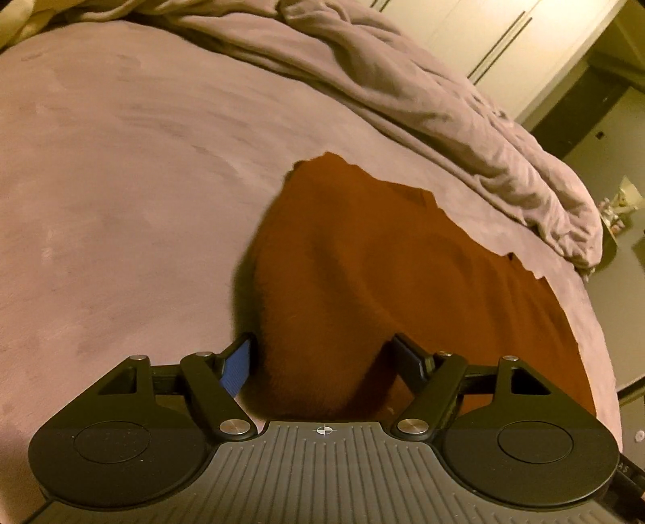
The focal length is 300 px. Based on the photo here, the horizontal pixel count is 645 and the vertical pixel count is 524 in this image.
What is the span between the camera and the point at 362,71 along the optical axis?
409 mm

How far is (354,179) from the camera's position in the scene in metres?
0.245

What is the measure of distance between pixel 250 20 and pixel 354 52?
188 millimetres

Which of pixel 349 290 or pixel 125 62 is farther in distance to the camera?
pixel 125 62

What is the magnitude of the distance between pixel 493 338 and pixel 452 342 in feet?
0.193

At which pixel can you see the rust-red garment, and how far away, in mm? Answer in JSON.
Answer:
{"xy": [363, 262], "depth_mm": 188}

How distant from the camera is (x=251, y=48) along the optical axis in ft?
1.212

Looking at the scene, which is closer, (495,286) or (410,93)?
(495,286)

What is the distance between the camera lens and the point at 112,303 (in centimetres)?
12.8

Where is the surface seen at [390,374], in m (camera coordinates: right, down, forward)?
(0.032, 0.053, 0.140)

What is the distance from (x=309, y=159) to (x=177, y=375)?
0.248 m

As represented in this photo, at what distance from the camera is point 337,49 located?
16.01 inches

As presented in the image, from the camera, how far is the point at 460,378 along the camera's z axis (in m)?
0.082

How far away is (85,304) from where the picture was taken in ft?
0.388

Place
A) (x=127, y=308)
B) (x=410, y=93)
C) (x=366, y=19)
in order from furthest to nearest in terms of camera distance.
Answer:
1. (x=366, y=19)
2. (x=410, y=93)
3. (x=127, y=308)

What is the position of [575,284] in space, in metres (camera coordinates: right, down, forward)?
(0.619, 0.045, 0.552)

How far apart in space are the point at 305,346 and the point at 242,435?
78mm

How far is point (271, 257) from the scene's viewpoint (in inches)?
6.39
